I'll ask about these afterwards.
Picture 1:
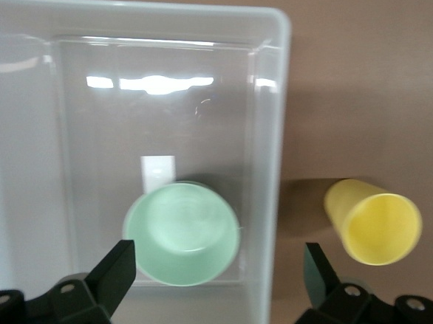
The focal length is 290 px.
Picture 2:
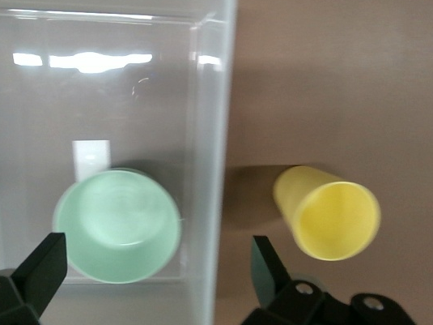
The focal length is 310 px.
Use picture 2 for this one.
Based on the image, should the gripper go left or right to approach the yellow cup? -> right
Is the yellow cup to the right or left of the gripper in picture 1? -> right
